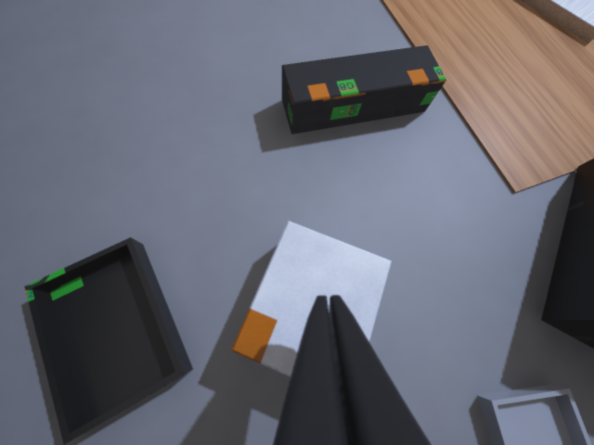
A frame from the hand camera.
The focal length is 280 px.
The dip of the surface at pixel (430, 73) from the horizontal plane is 0°.
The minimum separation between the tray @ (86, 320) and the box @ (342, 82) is 0.12 metres.
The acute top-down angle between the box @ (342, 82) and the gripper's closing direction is 13°.
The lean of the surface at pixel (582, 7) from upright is 90°.
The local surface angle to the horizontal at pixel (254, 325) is 0°.
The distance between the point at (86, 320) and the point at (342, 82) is 0.19 metres.
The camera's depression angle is 70°.
